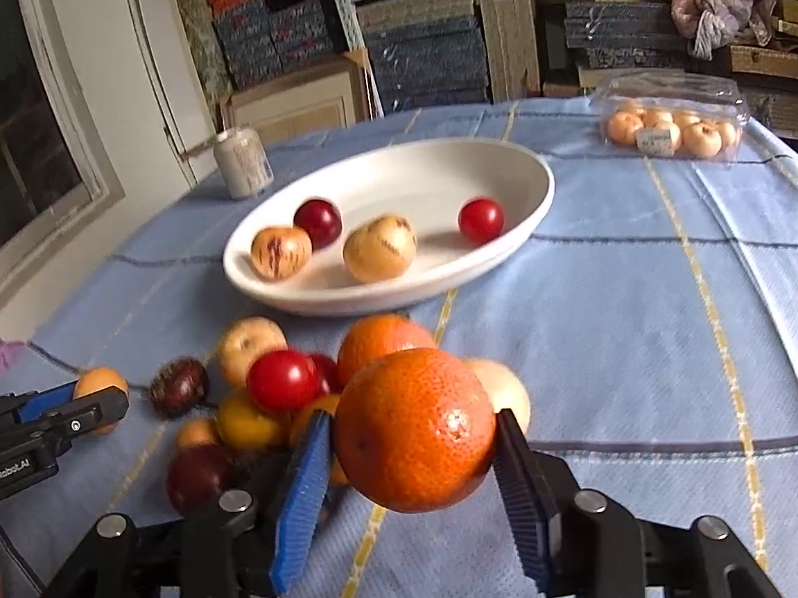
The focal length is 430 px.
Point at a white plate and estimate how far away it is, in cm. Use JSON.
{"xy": [423, 182], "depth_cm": 39.0}
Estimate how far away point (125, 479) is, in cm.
19.9
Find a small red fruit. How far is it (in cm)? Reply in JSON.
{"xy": [315, 216], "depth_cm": 31.3}
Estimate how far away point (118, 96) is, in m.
1.084
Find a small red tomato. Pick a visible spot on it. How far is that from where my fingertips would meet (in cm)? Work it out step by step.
Where the fingertips would meet: at (414, 432), depth ≈ 12.9 cm
Small red tomato: at (480, 220), depth ≈ 26.7 cm
Ahead = object depth - fingertip depth = 26.7 - 12.9 = 13.8 cm
Right of the fingertips ≈ 4.4 cm
Down from the fingertips ≈ -9.7 cm
Total distance = √(ahead² + right² + down²) = √(13.8² + 4.4² + (-9.7)²) = 17.4 cm
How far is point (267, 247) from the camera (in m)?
0.280
